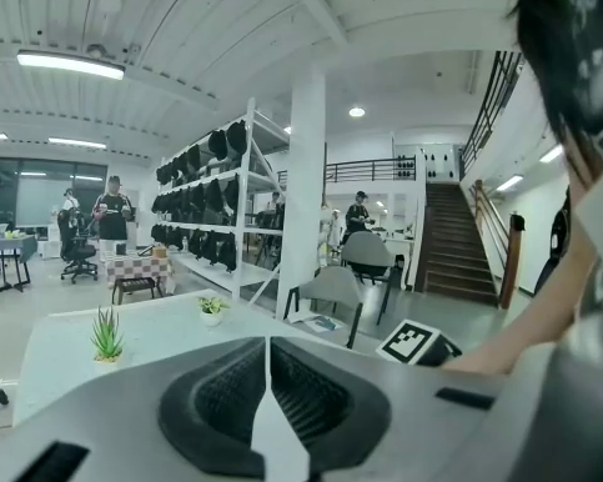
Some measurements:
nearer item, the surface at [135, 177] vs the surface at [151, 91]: the surface at [151, 91]
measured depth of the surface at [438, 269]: 2.83 meters
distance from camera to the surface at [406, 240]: 2.89 meters
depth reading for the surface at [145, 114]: 2.22 meters
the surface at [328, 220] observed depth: 1.84 meters
